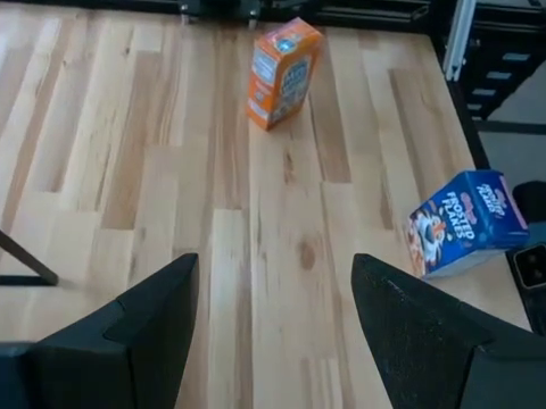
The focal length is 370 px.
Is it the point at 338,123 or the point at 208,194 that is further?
the point at 338,123

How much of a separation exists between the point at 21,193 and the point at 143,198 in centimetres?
14.1

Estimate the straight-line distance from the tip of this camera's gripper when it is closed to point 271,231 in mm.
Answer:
328

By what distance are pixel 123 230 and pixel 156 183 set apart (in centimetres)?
7.0

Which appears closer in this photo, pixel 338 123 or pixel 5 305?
pixel 5 305

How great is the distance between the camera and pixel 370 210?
0.47m

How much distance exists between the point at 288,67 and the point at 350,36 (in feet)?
0.85

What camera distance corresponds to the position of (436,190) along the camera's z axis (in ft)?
1.65

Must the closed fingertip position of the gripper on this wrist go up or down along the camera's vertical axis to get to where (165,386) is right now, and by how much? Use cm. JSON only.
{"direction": "down", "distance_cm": 1.8}

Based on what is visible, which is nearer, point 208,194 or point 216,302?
point 216,302

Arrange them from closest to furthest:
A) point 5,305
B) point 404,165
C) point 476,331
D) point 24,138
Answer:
point 476,331 → point 5,305 → point 24,138 → point 404,165

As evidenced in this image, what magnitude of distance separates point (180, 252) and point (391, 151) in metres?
0.32

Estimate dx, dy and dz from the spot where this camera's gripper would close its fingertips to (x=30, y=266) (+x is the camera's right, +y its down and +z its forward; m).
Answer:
(-0.217, 0.035, 0.199)

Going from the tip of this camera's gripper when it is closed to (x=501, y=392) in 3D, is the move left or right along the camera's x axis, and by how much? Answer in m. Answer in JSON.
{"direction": "right", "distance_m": 0.031}

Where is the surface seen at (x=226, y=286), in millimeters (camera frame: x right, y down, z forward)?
(-51, 90, 398)

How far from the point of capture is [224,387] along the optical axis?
352 millimetres

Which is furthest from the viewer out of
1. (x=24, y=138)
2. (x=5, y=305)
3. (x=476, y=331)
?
(x=24, y=138)

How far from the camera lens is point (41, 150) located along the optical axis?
43.6 cm

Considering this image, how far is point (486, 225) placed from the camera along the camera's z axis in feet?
1.11

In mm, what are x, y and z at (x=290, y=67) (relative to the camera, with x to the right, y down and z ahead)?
(19, -158, 427)

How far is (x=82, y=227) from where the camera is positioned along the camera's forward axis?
400mm

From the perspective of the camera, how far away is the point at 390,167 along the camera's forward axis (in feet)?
1.67

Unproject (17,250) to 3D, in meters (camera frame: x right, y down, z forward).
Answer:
(-0.208, 0.037, 0.283)

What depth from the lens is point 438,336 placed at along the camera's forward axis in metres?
0.07

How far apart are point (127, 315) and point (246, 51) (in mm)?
567

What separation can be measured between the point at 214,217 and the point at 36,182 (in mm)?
215

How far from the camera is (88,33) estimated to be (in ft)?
1.77
